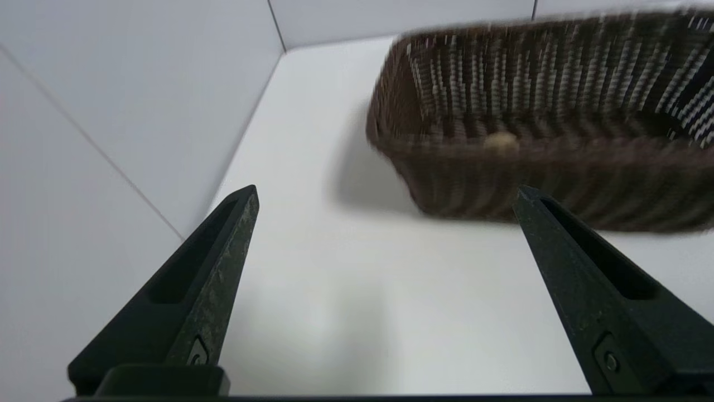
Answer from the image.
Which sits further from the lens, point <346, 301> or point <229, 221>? point <346, 301>
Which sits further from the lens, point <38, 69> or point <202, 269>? point <38, 69>
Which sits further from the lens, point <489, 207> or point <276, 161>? point <276, 161>
